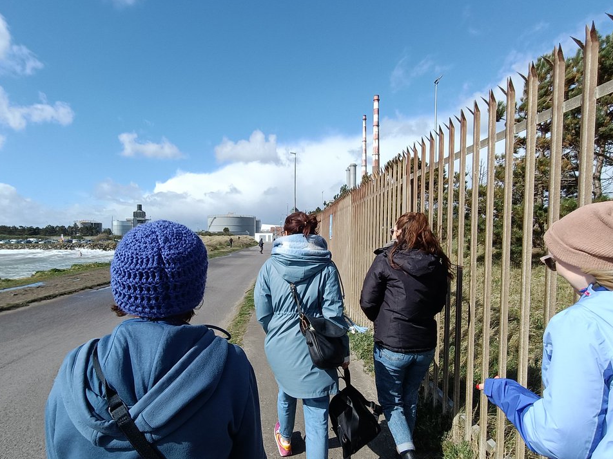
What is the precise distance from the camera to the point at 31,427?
347 cm

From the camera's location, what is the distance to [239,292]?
1185 cm

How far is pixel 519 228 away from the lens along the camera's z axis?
19.4 feet

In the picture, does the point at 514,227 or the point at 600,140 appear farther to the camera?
the point at 514,227

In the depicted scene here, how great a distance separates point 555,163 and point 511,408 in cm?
125

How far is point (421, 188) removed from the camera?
3.70 m

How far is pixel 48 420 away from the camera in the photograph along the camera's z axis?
3.73ft

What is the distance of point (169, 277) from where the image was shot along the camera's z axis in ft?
3.96

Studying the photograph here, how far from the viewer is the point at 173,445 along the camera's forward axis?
1.09 metres

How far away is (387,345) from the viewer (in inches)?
109

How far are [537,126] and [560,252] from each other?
1118 millimetres

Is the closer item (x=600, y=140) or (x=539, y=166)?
(x=600, y=140)

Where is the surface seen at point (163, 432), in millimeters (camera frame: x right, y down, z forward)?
(-394, 559, 1063)

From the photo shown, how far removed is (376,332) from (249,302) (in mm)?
7404

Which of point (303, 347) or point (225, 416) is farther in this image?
point (303, 347)

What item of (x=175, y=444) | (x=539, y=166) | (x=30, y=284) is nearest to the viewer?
(x=175, y=444)

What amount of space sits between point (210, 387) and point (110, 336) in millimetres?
334

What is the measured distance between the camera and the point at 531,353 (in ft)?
14.7

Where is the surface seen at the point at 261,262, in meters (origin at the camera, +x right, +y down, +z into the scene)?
(-2.72, 1.99, 23.75)

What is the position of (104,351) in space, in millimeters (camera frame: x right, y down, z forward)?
(-581, 353, 1116)

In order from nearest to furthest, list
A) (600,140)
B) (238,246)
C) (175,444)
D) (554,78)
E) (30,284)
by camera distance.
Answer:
1. (175,444)
2. (554,78)
3. (600,140)
4. (30,284)
5. (238,246)

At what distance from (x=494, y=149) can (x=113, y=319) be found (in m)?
7.71

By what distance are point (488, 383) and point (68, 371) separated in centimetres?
154
